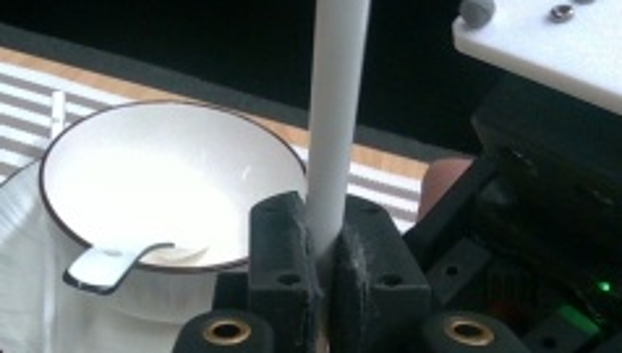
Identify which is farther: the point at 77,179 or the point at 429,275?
the point at 77,179

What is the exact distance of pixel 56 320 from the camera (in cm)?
23.7

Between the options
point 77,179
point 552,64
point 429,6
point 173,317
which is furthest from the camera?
point 429,6

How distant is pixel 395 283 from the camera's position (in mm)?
79

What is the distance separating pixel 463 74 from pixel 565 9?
3.946ft

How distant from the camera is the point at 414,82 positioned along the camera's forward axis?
1305 millimetres

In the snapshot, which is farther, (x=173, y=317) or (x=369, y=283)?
(x=173, y=317)

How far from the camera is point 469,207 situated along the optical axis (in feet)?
0.555

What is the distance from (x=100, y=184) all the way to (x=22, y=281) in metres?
0.059

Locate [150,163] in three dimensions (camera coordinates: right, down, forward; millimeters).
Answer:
(-80, -6, 276)

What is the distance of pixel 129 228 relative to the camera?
0.263 meters

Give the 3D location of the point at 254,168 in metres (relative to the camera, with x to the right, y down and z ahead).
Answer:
(-0.028, -0.003, 0.279)

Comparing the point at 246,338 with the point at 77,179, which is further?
the point at 77,179

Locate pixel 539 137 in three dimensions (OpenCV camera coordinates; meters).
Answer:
(0.048, -0.008, 0.126)

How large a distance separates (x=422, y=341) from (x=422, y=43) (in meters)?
1.236

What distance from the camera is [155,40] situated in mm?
1397

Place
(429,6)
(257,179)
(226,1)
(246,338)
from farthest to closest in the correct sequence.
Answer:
1. (226,1)
2. (429,6)
3. (257,179)
4. (246,338)

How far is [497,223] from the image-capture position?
153 mm

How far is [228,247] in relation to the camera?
0.277 metres

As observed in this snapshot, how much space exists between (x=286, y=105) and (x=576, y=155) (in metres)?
1.303

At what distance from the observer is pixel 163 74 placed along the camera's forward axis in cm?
138.9

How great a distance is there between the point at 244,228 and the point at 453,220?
13.5 cm

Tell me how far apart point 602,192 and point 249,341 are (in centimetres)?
8.7
